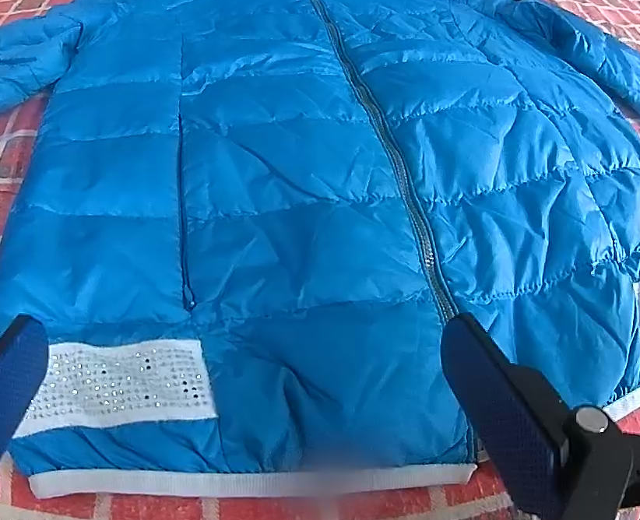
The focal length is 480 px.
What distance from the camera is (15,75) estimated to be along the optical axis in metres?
0.307

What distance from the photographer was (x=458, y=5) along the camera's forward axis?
0.453m

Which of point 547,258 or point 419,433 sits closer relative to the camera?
point 419,433

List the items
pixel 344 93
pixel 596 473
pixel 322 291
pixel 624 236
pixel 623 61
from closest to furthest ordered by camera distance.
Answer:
pixel 596 473
pixel 322 291
pixel 624 236
pixel 344 93
pixel 623 61

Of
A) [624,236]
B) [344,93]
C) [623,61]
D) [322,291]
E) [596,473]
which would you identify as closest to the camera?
[596,473]

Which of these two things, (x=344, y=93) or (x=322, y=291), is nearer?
(x=322, y=291)

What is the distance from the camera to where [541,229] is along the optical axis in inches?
10.55

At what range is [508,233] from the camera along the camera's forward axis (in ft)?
0.872

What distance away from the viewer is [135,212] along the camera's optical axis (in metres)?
0.249

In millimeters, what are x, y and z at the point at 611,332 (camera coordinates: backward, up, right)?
(-227, -46, 163)

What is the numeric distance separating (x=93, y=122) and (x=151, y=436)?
216mm

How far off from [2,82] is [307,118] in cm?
25.2

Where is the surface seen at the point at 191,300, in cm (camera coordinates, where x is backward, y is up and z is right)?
(-22.4, -2.1, -6.2)

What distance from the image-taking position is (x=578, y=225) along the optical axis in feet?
0.883

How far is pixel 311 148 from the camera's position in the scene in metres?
0.289

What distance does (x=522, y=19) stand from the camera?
431mm

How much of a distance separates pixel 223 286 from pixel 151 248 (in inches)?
1.77

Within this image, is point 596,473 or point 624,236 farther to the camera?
point 624,236

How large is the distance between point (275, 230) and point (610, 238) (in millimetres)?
213

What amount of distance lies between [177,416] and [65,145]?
19.5 centimetres

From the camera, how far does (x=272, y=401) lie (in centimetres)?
19.7

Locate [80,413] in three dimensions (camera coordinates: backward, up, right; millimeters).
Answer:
(-179, -70, -99)

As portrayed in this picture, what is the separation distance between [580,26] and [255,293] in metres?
0.444
